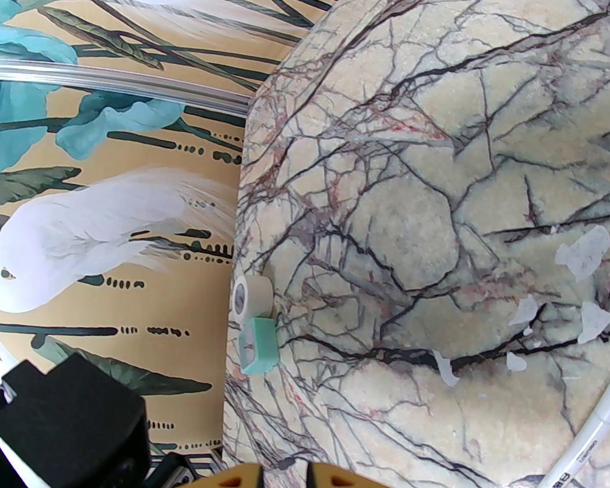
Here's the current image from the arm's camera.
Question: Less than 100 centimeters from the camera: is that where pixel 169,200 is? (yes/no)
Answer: Yes.

